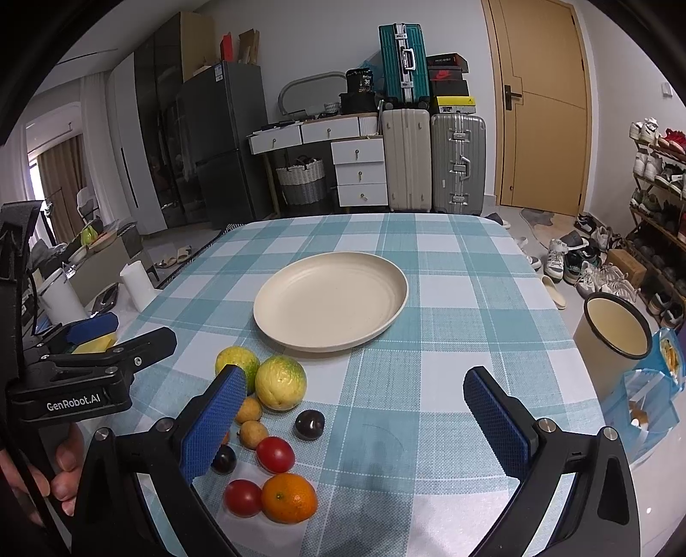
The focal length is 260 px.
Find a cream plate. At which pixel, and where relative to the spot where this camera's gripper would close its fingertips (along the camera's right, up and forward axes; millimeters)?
(330, 298), offset (-35, 34, 231)

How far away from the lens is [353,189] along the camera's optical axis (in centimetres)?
190.4

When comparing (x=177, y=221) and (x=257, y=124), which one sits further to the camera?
(x=177, y=221)

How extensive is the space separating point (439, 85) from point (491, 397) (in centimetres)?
212.7

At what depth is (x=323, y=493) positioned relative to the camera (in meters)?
0.163

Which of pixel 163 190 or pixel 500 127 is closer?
pixel 500 127

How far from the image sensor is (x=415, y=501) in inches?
5.97

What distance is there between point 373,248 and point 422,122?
1.535 m

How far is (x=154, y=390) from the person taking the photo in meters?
0.246

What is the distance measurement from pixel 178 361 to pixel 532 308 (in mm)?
488

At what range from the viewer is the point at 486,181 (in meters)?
2.181

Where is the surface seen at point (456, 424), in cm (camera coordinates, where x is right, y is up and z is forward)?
(9.0, -11.3, 20.2)

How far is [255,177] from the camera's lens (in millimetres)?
2136

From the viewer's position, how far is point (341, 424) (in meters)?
0.216

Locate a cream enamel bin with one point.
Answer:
[615, 330]

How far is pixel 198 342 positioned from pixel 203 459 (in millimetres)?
301

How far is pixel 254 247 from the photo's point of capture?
54.3cm

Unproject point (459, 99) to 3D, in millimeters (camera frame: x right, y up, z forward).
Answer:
(758, 1436, 1407)

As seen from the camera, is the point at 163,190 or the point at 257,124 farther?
the point at 163,190
